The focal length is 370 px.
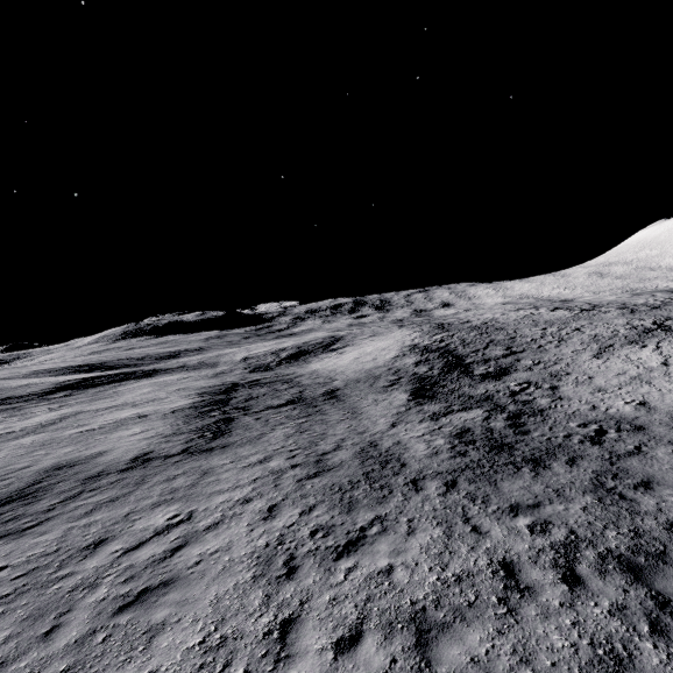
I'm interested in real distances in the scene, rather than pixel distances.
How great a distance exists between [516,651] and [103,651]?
630 centimetres

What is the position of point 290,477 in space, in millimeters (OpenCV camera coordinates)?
(-1449, 4550, 11784)

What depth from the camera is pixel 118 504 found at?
11.1m

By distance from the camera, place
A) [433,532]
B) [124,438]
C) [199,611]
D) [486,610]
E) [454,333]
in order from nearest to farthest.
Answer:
1. [486,610]
2. [199,611]
3. [433,532]
4. [124,438]
5. [454,333]

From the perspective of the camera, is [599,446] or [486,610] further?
[599,446]

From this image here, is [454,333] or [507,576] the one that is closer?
[507,576]

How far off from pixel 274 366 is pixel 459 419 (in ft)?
92.3

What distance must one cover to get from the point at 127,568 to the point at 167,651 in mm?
2873

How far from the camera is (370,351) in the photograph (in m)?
40.2

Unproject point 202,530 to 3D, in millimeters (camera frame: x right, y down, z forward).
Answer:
(-3316, 4836, 9171)

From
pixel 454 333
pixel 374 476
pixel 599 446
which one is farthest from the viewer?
pixel 454 333

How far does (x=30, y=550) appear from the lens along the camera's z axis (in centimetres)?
906

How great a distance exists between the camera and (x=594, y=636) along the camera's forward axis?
5.28 metres

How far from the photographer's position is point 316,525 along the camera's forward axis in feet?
29.1

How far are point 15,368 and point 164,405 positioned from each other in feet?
223

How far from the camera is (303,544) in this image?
818 centimetres

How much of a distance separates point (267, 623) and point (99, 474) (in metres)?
10.7

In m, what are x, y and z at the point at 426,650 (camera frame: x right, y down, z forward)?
(1.31, 4.57, 5.29)

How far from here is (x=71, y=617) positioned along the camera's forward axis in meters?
6.66

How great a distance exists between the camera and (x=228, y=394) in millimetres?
26247

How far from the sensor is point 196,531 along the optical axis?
915 cm

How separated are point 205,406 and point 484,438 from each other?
16.3m

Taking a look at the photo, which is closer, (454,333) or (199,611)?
(199,611)
